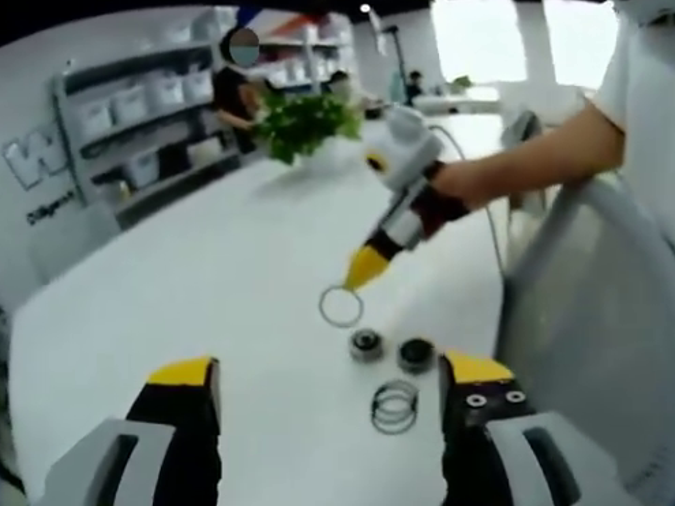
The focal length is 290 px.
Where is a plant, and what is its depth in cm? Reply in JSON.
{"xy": [295, 127], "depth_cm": 86.7}
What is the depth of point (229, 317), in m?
0.42
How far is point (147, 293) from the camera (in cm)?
52.2
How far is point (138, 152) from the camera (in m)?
2.17
